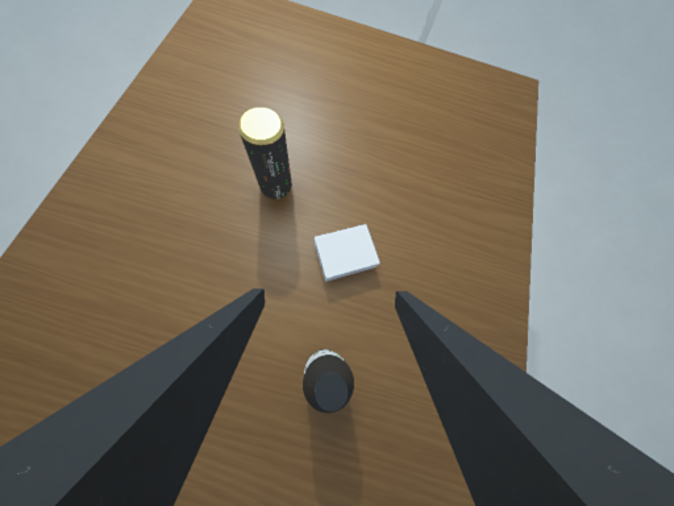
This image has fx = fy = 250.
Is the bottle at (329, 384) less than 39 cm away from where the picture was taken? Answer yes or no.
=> yes
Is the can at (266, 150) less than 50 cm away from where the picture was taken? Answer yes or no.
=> yes
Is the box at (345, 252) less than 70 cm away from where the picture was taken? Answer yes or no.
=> yes
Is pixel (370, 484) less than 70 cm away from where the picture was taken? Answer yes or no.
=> yes
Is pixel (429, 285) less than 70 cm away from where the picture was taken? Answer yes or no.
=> yes
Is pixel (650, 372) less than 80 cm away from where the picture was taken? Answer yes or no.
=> no
